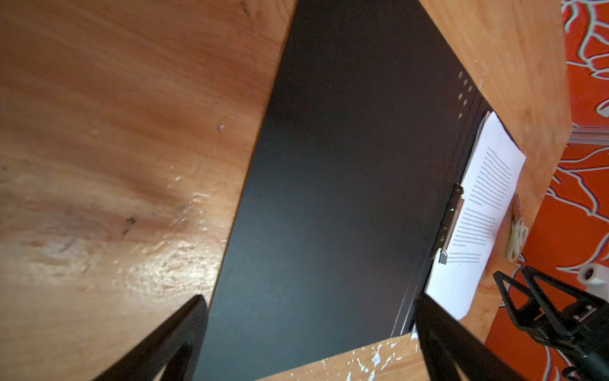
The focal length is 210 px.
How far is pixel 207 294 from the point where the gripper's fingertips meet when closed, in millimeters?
72

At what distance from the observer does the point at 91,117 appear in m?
0.09

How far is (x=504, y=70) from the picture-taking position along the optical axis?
275 millimetres

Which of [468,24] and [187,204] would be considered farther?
[468,24]

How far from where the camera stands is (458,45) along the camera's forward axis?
209mm

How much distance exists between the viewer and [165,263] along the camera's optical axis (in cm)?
11.5

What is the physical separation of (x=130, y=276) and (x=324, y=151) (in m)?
0.13

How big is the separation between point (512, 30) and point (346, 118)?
281 millimetres

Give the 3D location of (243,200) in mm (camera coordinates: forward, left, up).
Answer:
(129, 38, -9)

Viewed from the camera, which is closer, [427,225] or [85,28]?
[85,28]

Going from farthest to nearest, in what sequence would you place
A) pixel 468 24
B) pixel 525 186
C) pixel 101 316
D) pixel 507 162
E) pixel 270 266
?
pixel 525 186
pixel 507 162
pixel 468 24
pixel 270 266
pixel 101 316

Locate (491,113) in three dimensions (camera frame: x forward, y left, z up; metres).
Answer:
(0.282, -0.244, 0.088)

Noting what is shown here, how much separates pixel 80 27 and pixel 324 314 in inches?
8.82

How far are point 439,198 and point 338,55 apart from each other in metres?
0.20

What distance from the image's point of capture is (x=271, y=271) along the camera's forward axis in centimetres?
15.1

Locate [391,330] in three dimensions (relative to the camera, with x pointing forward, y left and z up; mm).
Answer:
(269, -106, -173)

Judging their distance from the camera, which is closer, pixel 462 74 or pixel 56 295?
pixel 56 295

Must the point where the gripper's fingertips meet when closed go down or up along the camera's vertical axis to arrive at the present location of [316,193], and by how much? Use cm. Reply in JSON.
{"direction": "up", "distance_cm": 4.5}

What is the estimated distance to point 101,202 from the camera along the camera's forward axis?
95 mm

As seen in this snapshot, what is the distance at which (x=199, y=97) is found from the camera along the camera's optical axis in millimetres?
106

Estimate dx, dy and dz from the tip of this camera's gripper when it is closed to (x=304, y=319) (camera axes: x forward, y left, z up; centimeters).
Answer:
(8.6, 0.2, -5.6)

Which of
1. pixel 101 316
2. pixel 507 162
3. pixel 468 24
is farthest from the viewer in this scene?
pixel 507 162

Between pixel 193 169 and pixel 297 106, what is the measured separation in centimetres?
6.9

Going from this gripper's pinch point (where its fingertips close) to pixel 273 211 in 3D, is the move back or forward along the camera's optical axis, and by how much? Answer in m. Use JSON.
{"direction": "forward", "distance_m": 0.047}

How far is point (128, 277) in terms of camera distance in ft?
0.35

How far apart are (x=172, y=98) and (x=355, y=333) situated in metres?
0.25

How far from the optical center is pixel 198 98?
10.6cm
